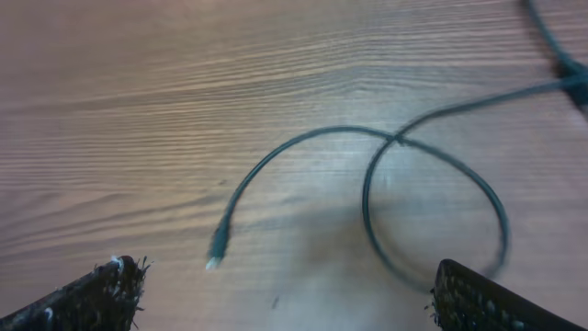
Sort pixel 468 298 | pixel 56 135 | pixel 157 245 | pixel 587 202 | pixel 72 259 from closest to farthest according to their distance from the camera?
pixel 468 298 → pixel 587 202 → pixel 157 245 → pixel 72 259 → pixel 56 135

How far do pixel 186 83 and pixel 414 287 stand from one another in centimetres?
25.1

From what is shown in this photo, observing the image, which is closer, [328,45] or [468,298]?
[468,298]

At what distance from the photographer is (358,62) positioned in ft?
0.769

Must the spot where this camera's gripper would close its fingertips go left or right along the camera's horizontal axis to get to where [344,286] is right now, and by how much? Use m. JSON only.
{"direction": "right", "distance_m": 0.040}

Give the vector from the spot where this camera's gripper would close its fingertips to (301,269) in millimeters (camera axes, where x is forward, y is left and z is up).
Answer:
(134, -8, -46)

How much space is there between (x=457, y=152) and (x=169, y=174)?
23.4 centimetres

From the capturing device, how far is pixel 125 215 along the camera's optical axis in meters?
0.273

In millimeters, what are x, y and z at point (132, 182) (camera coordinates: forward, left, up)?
(274, 147, -17)

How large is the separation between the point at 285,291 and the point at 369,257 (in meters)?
0.070

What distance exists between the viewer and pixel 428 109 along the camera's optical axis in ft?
0.716

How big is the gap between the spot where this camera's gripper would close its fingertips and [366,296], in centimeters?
14.6

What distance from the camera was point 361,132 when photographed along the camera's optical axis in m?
0.228

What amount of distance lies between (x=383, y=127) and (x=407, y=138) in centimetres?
1.9

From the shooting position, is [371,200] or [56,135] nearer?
[371,200]

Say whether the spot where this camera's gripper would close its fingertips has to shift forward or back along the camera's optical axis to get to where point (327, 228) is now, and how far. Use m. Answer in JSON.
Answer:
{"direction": "forward", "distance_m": 0.133}

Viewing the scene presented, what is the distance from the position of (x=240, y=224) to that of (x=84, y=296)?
0.177 metres

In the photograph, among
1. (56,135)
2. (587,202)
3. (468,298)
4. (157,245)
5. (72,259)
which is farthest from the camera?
(56,135)

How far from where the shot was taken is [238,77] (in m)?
0.259

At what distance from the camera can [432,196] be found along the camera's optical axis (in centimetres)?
21.2

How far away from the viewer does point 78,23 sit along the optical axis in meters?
0.311

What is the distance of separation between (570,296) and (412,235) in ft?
0.323

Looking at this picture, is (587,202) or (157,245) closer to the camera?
(587,202)

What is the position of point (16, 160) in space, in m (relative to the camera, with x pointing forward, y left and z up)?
(0.312, 0.290, 0.004)

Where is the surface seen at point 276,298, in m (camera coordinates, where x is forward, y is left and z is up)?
(0.231, 0.012, -0.104)

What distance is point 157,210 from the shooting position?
26.5 centimetres

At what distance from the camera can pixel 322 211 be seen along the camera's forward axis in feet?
0.754
